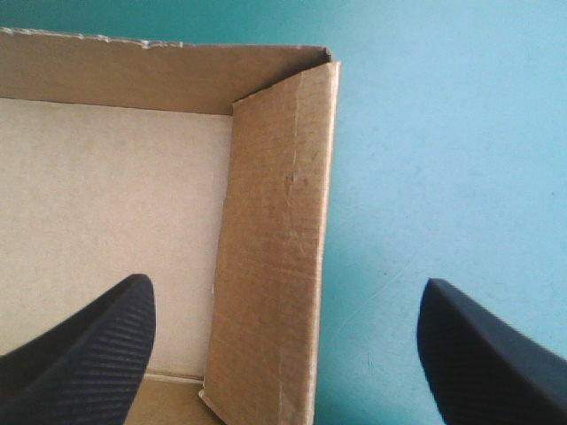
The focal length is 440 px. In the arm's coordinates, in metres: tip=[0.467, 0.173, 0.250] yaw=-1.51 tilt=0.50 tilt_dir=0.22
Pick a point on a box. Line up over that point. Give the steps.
Box: at (168, 161)
Where the gripper would land: (303, 274)
Gap right in the picture ≈ -0.091 m
Gap up in the picture ≈ 0.072 m
Picture right, in the arm's axes = (cos(yaw), sin(yaw)) = (cos(-1.51), sin(-1.51)) = (0.061, -0.998)
Picture up, in the arm's axes = (-sin(yaw), cos(yaw)) = (0.998, 0.061)
Move = gap right × picture right + gap up × picture up = -0.091 × (0.061, -0.998) + 0.072 × (0.998, 0.061) = (0.066, 0.095) m
New position = tip + move = (0.467, 0.173) + (0.066, 0.095) = (0.533, 0.268) m
Length of the move = √(0.066² + 0.095²) = 0.116 m
Lined up before the move (within 0.02 m)? 0.116 ≥ 0.02, so no
